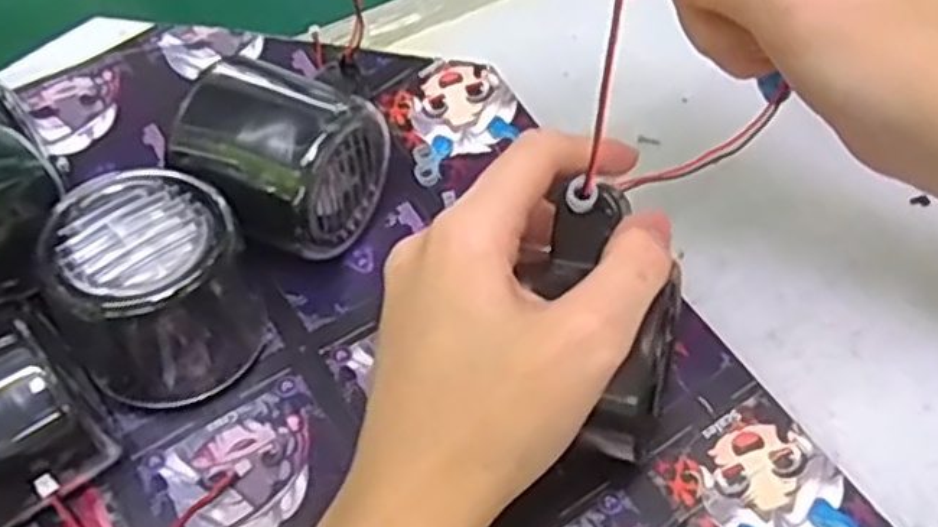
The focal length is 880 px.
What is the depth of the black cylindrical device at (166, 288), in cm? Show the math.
Endpoints: (152, 168), (152, 409)
True size ≈ 7.6 cm
Apparent size = 409 - 168 = 241 px
Distance = focal length * true size / apparent size = 880 * 7.6 / 241 = 27.8 cm
